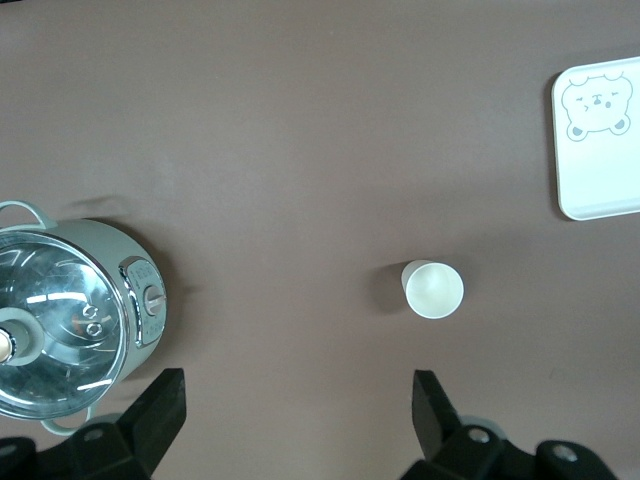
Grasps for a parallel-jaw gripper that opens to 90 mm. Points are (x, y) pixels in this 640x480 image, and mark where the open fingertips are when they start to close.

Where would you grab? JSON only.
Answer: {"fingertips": [[406, 307], [449, 261]]}

